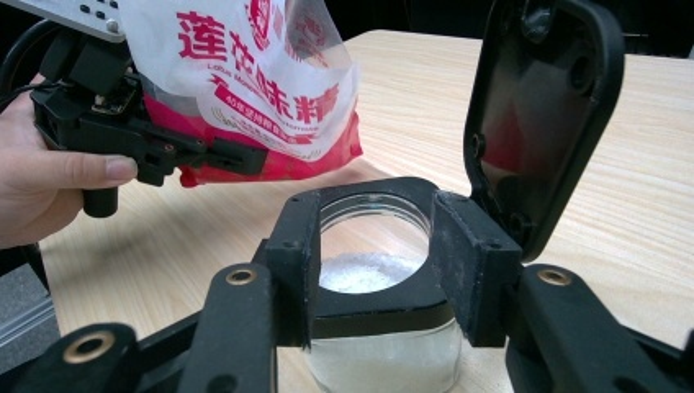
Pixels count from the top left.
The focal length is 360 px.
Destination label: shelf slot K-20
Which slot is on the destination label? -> Slot K-20
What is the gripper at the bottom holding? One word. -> jar
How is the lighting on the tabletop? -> bright and fairly even
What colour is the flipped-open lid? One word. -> black
How far is the spot at pixel (285,151) from where the picture was taken? Use cm. Roughly is fine. Don't use digits. -> twenty-four centimetres
